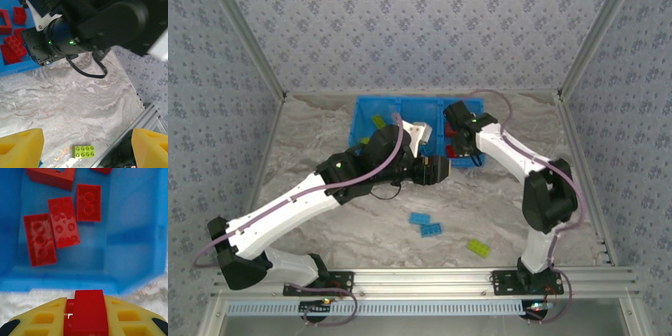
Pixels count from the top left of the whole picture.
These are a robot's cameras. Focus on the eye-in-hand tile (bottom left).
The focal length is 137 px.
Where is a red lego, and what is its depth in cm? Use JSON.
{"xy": [89, 308], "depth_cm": 7.0}
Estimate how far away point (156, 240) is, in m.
0.10
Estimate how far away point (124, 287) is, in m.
0.14
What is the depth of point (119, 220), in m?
0.17
